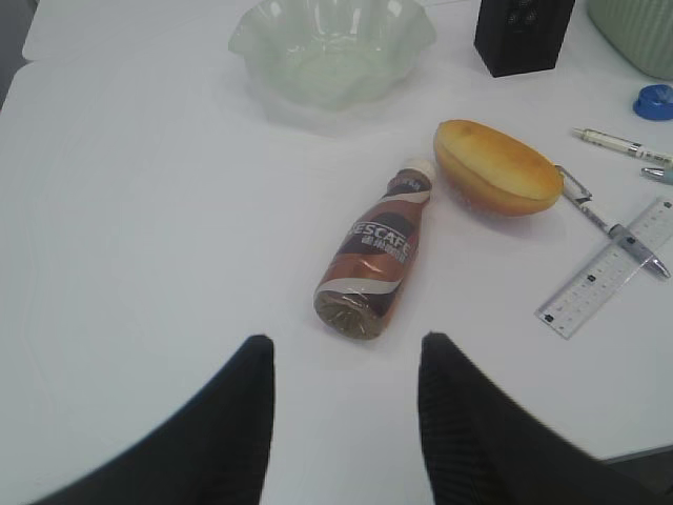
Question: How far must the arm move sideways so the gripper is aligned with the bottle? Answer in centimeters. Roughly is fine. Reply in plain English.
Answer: 2 cm to the right, approximately.

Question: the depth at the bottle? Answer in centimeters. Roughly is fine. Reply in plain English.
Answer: I'd estimate 37 cm.

